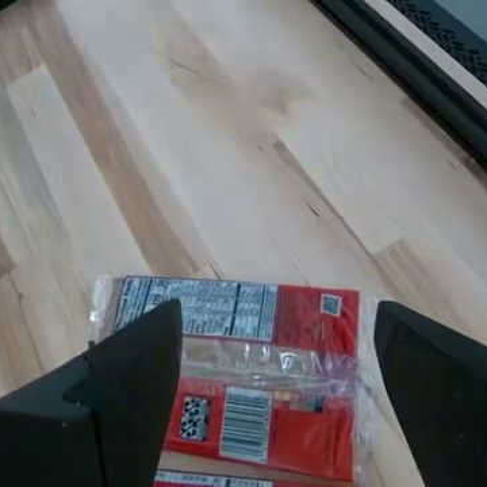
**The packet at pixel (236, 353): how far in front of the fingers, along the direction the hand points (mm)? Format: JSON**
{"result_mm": 134}

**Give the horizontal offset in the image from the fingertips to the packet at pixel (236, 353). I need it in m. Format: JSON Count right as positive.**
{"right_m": -0.012}

